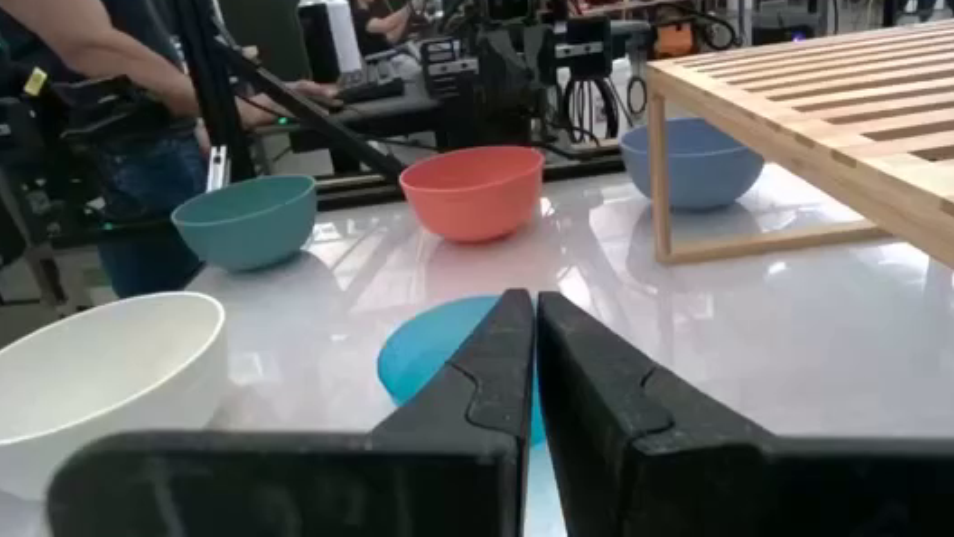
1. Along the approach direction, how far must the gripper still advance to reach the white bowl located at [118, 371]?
Approx. 24.4cm.
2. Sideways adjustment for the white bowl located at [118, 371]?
Left: 26.6cm.
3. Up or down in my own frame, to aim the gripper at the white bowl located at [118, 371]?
Down.
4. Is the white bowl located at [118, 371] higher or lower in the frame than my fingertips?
Lower.
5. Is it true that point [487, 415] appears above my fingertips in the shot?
No.
